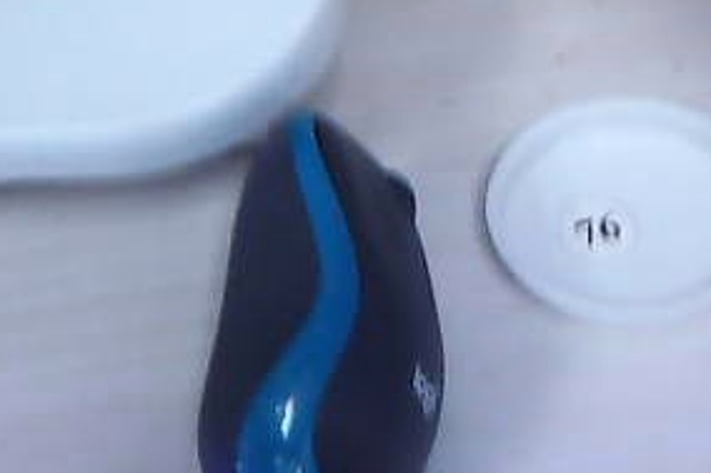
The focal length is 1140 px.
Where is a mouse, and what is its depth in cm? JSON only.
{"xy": [324, 381], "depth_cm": 20.8}
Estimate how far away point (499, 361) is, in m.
0.258
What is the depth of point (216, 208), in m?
0.301
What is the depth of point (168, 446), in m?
0.258
